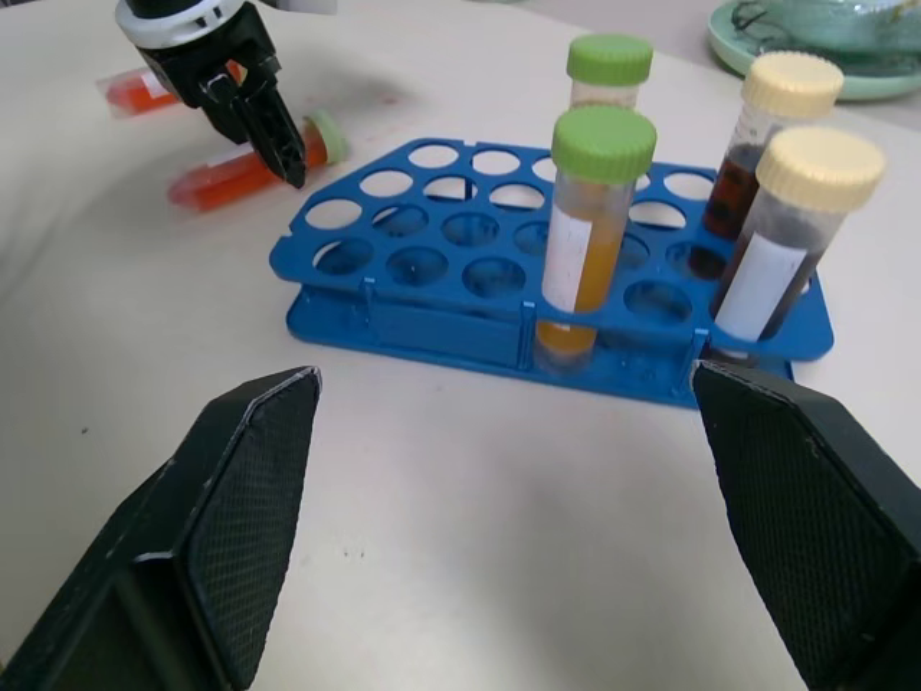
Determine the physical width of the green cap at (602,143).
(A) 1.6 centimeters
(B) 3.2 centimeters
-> B
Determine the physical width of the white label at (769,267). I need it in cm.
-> 1.7 centimeters
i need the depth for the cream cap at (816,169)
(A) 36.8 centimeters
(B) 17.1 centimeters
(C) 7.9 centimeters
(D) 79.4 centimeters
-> B
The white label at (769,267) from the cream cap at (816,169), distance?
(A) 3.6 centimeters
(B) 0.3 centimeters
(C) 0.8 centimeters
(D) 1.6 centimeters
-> A
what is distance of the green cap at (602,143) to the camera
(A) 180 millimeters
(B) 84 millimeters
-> A
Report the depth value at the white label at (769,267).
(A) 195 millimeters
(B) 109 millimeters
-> A
